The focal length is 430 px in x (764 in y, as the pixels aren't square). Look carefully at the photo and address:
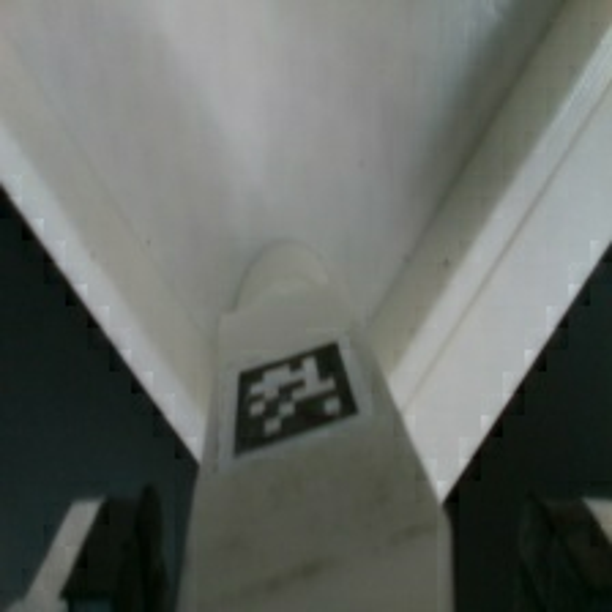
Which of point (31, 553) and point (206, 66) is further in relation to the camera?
point (31, 553)

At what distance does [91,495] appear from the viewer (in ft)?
0.468

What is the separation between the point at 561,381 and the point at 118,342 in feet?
0.475

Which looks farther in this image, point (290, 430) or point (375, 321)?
point (375, 321)

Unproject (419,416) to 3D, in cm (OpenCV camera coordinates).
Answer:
(3.0, 1.8, 12.0)

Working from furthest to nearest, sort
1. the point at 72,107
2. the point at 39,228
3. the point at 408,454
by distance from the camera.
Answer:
the point at 72,107 > the point at 39,228 > the point at 408,454

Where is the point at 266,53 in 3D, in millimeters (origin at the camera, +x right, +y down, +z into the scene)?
(-13, -40, 125)

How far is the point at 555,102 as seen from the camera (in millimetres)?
111

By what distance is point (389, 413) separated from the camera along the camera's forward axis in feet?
0.222

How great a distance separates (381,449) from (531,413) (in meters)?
0.116

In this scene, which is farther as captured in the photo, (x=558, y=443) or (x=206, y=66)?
(x=558, y=443)

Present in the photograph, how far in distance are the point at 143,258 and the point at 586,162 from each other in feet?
0.400

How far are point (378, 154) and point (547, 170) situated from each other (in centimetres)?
4.6

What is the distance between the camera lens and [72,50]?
0.120m

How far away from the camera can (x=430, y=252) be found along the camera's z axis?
13.0cm

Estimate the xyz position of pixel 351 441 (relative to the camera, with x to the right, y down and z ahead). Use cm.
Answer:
(0.6, 1.2, 6.5)

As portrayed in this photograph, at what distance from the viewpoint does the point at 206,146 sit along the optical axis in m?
0.127

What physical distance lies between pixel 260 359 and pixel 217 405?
0.042 ft

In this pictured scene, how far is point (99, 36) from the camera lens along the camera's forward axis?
0.120m

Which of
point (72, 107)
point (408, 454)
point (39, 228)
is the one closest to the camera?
point (408, 454)

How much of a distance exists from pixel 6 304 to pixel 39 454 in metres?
0.029

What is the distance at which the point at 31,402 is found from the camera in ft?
0.444

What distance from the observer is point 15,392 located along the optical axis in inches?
5.29
